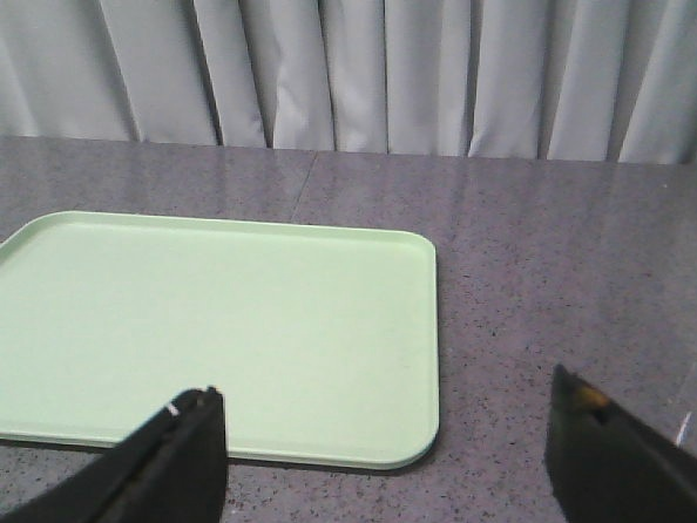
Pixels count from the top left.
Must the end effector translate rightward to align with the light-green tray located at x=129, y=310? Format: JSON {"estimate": false}
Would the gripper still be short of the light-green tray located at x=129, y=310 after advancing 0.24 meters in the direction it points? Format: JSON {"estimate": true}
